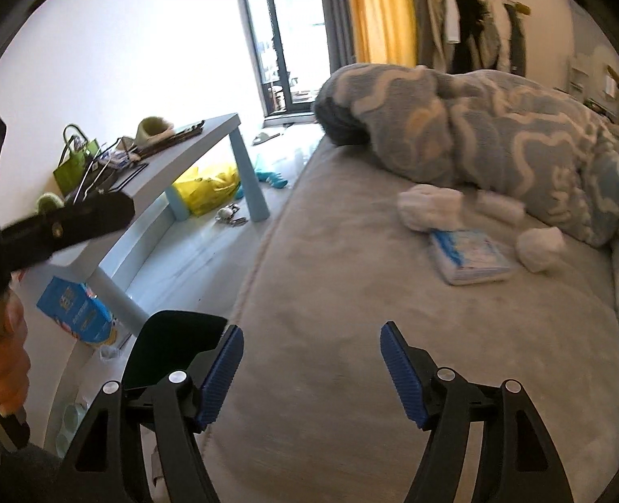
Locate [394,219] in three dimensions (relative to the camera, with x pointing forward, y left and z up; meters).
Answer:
(0.238, -0.085, 0.032)

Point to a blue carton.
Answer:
[76, 312]

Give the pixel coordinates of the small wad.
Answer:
(541, 245)

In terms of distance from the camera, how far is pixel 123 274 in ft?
2.784

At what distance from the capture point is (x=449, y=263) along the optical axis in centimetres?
17.6

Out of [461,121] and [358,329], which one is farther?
[461,121]

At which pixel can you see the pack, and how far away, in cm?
(470, 257), 17.6 cm

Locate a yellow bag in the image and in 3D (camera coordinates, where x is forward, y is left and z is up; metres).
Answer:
[209, 187], at (1.096, 0.477, 0.312)

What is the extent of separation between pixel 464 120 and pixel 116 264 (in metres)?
1.179

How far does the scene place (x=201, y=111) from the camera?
127.5 cm

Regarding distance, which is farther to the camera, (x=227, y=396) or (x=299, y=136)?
(x=299, y=136)

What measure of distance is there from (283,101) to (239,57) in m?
0.669

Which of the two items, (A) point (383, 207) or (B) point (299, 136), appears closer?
(A) point (383, 207)

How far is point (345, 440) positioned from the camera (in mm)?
106

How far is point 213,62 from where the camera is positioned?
1.244 m

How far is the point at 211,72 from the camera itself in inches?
49.65

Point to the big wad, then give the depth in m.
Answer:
(429, 206), 0.187 m

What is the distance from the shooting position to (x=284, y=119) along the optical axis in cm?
204.3

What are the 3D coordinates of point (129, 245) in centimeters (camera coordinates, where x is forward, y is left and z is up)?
(88.6, 79.5, 3.4)

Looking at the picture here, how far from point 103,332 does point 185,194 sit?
0.748 m

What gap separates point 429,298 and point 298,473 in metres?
0.149

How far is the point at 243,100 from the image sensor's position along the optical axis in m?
1.723

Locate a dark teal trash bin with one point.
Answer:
(171, 344)
